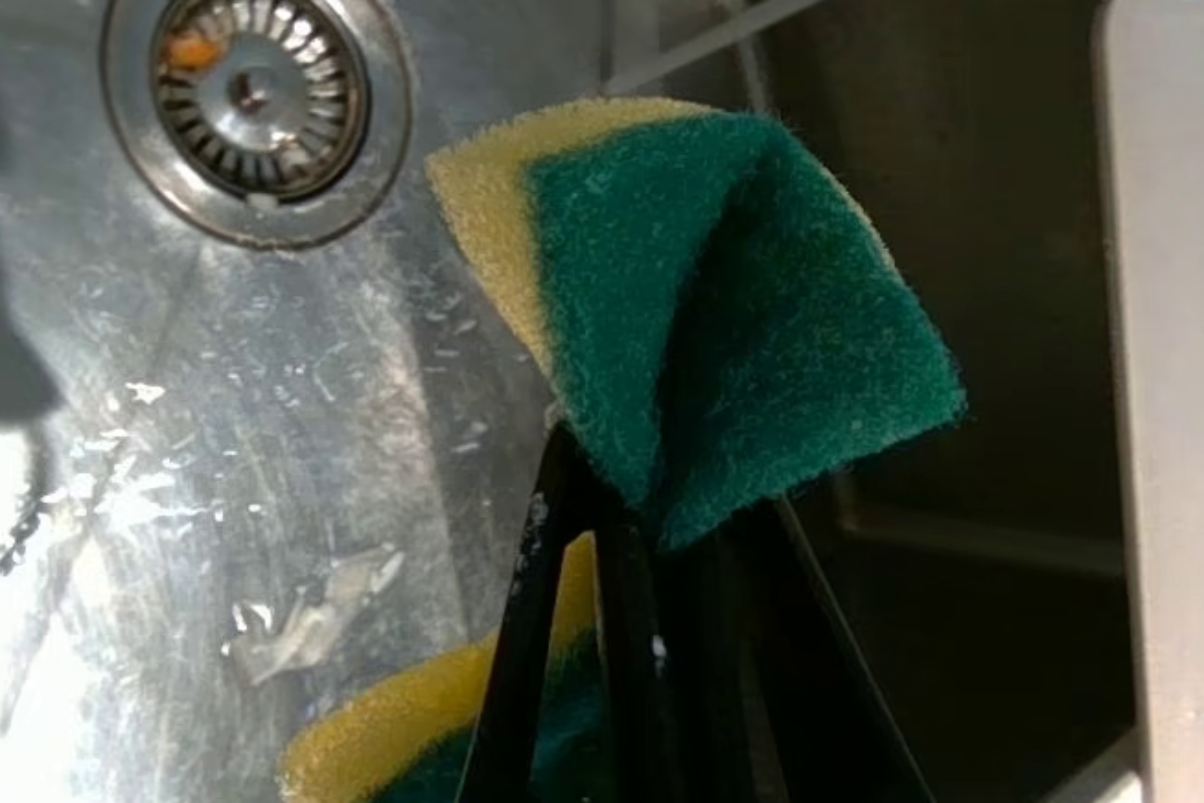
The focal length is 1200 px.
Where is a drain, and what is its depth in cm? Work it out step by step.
Pixel: (251, 52)
Edge pixels: (104, 81), (407, 81)
Span in the image = 407 - 104 = 303 px
True span ~ 11.6 cm
Distance = focal length * true span / span in the image = 1200 * 11.6 / 303 = 45.9 cm
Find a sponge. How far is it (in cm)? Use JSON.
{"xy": [676, 255], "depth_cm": 11.2}
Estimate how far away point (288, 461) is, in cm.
44.9
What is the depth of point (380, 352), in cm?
47.1
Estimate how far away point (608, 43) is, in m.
0.526
